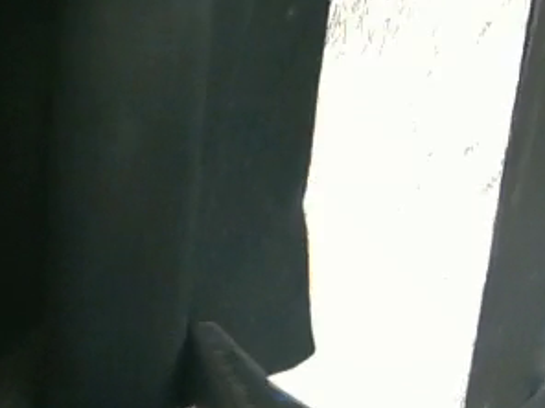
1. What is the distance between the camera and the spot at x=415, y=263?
0.242 meters
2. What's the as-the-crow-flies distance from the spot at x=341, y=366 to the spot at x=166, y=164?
0.117 meters
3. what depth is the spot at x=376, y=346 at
0.235 meters
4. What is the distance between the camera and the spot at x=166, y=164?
0.130 meters
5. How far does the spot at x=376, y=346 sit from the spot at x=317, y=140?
0.075 meters
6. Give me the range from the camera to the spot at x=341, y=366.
0.224 meters
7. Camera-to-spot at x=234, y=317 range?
0.177 meters
